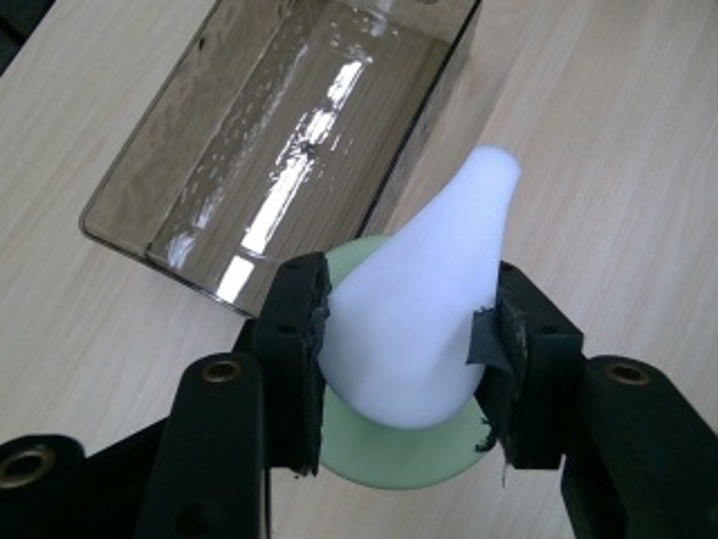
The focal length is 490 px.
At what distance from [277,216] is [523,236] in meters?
0.176

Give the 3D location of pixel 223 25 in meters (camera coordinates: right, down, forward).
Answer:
(-0.091, -0.164, 0.325)

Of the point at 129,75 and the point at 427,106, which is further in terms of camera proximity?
the point at 129,75

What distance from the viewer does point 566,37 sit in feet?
1.236

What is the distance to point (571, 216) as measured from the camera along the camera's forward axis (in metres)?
0.343

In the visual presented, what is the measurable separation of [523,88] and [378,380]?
338 millimetres

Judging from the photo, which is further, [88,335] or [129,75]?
[129,75]

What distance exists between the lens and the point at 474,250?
95mm

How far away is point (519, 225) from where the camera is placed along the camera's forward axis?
344 millimetres

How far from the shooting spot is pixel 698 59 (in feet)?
1.199

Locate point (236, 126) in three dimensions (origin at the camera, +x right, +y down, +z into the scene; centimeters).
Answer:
(-9.4, -10.9, 37.2)

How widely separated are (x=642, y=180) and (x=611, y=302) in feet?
0.302

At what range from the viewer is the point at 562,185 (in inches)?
13.74

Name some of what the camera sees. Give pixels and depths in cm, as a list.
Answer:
- brown bin (292, 124): 37.1 cm
- bottle (418, 320): 9.4 cm

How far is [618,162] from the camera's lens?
0.350 metres

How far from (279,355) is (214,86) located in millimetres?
318

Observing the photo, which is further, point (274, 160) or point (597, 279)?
point (274, 160)

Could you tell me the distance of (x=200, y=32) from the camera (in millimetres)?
307
